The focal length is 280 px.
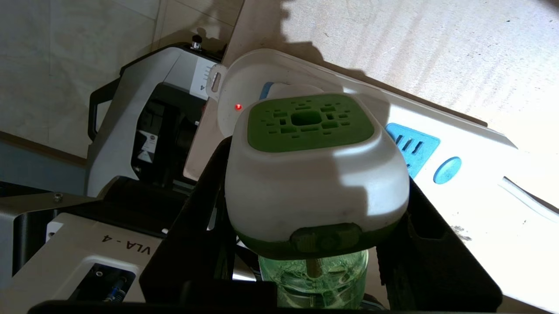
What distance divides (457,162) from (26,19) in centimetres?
139.3

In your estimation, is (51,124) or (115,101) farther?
(51,124)

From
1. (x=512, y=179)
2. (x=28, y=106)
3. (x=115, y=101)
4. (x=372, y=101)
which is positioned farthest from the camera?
(x=28, y=106)

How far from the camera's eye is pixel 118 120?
0.82 metres

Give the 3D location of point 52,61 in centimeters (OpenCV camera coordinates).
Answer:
(-86.8, -36.0, 106.2)

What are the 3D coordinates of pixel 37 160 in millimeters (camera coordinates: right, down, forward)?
(-1036, 18, 1185)

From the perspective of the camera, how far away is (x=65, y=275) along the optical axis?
12.31 inches

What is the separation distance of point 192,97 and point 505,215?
2.400ft

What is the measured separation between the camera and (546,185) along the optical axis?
8.32 inches

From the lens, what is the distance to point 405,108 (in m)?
0.17

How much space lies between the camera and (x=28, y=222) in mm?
354

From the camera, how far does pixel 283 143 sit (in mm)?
78

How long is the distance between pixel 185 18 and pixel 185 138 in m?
0.42

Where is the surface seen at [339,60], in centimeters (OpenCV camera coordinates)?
(3.8, -6.0, 17.6)

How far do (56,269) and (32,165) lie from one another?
116.1 cm

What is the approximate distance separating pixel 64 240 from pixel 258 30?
0.36m

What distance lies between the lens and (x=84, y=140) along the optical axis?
1216 millimetres

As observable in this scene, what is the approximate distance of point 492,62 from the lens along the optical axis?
0.17 m

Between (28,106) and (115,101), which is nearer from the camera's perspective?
(115,101)

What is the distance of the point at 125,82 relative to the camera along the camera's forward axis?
773mm

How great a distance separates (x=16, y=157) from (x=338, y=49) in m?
1.51

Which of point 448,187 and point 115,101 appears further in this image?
point 115,101

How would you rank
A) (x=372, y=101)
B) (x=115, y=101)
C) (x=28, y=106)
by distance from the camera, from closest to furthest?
1. (x=372, y=101)
2. (x=115, y=101)
3. (x=28, y=106)
